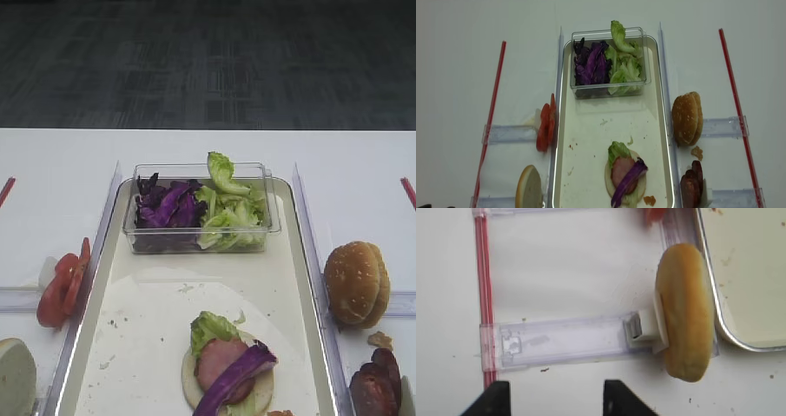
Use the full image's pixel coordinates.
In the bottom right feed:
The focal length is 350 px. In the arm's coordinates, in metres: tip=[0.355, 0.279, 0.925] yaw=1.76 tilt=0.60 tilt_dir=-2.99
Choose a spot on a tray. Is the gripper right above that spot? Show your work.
Tray: pixel (728, 329)
Spot straight below the gripper: (549, 404)
Gap right in the image ≈ 0.150 m
Gap up in the image ≈ 0.061 m
Image right, in the arm's axes = (cos(yaw), sin(yaw)) = (cos(1.76), sin(1.76)) = (-0.188, 0.982)
Image up, in the arm's axes = (-sin(yaw), cos(yaw)) = (-0.982, -0.188)
Move = gap right · image right + gap up · image up = 0.150 · (-0.188, 0.982) + 0.061 · (-0.982, -0.188) = (-0.088, 0.136) m
Goal = tip + move = (0.355, 0.279) + (-0.088, 0.136) = (0.267, 0.415) m
Distance to move = √((-0.088)² + 0.136²) = 0.162 m
Lined up (within 0.02 m)? 0.162 ≥ 0.02, so no
